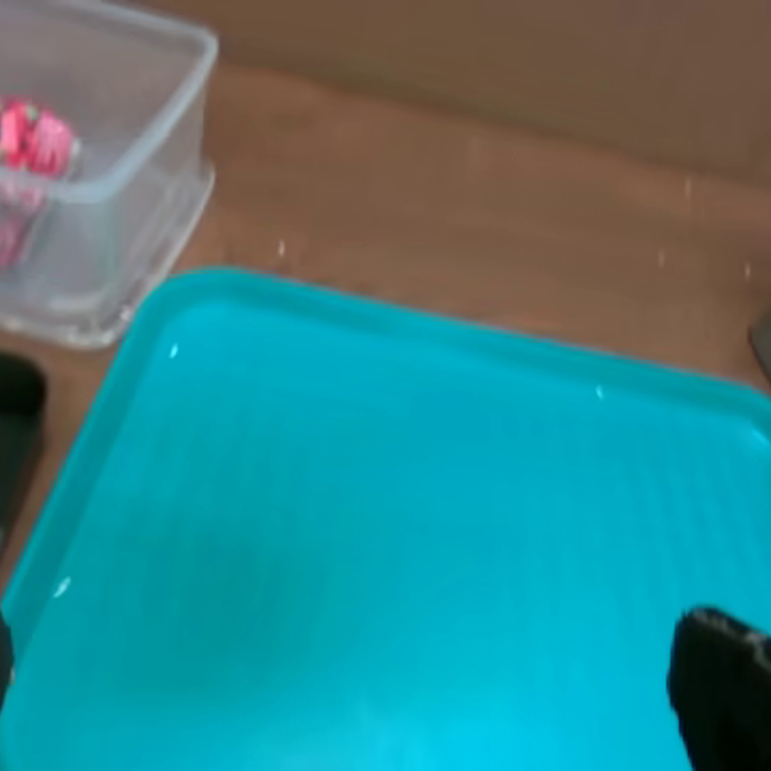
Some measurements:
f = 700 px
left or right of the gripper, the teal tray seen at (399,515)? Right, that's it.
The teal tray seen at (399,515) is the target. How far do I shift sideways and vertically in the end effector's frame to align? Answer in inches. It's 1.1 inches to the right and 5.4 inches down in the gripper's frame.
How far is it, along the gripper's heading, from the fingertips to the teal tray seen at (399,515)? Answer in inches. 8.4 inches or so.
